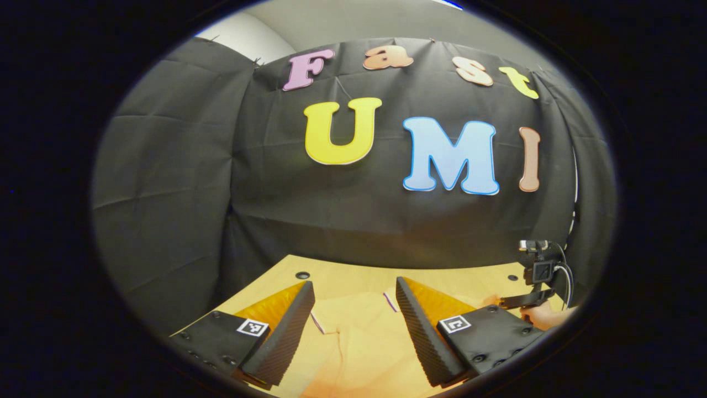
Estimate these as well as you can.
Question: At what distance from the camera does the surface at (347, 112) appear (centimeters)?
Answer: approx. 40.8 cm

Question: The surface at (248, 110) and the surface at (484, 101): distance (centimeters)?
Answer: approx. 75.2 cm

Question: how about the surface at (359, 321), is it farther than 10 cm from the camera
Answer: yes

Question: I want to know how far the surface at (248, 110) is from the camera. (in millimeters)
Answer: approx. 465 mm

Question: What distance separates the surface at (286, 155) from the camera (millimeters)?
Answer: approx. 458 mm

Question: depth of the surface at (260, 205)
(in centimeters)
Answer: approx. 48.5 cm

